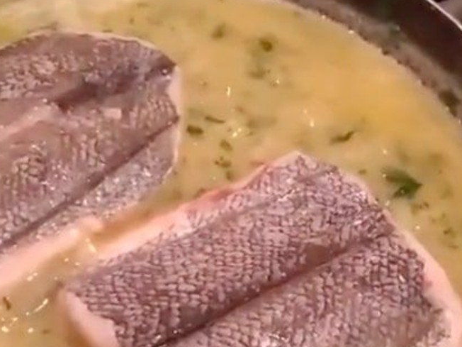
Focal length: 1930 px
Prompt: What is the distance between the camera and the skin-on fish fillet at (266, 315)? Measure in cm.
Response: 63.3 centimetres.

